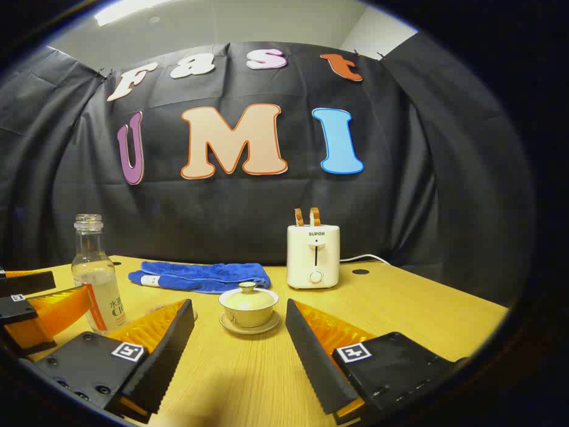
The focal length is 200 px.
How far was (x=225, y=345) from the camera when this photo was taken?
206 millimetres

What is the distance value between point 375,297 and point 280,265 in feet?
1.340

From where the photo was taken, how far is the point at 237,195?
660mm

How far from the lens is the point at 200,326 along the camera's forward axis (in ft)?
0.823

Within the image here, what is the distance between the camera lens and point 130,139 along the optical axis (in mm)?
552

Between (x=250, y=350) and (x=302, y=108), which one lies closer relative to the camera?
(x=250, y=350)

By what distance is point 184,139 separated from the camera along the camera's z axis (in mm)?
619

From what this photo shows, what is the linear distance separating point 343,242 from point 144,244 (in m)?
0.796

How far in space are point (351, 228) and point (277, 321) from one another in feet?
1.668

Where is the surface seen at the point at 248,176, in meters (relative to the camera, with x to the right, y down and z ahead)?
(-0.122, -0.146, 0.659)

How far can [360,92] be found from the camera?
0.704 meters

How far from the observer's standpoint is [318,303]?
37.0 centimetres

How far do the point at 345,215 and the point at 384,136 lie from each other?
42.3 cm

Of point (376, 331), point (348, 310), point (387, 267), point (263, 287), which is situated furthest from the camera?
point (387, 267)

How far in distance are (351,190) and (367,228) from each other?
16.9cm

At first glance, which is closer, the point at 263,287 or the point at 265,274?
the point at 263,287

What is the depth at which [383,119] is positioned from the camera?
0.686 m

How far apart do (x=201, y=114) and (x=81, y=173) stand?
0.722 meters

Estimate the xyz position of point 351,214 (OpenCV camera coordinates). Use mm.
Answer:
(244, 4, 682)

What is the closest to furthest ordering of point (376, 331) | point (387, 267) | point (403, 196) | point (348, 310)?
point (376, 331), point (348, 310), point (387, 267), point (403, 196)

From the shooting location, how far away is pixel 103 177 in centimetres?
59.4

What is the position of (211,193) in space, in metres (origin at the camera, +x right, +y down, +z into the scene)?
(-0.255, -0.083, 0.650)
